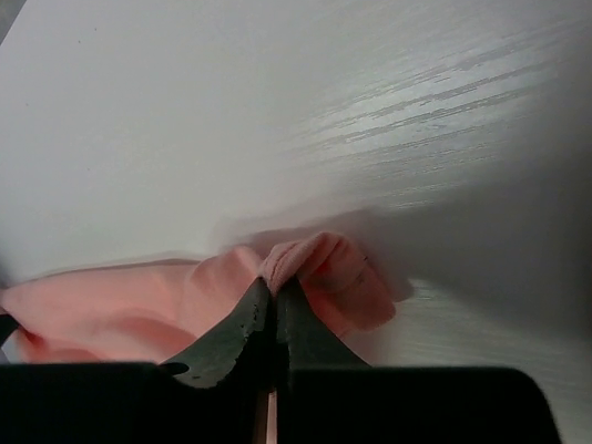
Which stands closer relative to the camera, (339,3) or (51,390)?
(51,390)

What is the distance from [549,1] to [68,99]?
0.227 m

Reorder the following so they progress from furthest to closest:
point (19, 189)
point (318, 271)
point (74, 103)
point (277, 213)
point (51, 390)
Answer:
point (19, 189), point (74, 103), point (277, 213), point (318, 271), point (51, 390)

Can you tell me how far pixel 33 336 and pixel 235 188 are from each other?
1.451ft

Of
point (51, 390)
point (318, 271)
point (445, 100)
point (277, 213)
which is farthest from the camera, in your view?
point (277, 213)

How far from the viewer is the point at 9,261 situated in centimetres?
47.1

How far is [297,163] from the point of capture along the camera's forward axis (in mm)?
146

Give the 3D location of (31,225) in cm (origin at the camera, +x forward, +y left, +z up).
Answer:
(36.8, 22.5, -0.3)

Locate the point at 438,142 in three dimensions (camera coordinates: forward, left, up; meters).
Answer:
(0.111, -0.036, 0.020)

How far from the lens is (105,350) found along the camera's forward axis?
0.316 m

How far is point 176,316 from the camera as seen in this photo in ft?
0.747

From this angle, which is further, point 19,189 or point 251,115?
point 19,189

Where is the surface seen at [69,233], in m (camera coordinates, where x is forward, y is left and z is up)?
(0.315, 0.164, -0.008)

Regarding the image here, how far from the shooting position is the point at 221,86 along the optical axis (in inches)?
6.09

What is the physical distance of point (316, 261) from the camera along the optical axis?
0.460 ft

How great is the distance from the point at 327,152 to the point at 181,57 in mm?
71

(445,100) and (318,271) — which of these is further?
(318,271)

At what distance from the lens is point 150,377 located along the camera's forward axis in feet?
0.108

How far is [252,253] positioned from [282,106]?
6.2 cm

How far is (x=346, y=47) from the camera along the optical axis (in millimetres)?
117

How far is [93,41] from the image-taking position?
195 mm

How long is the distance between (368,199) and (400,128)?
25 millimetres
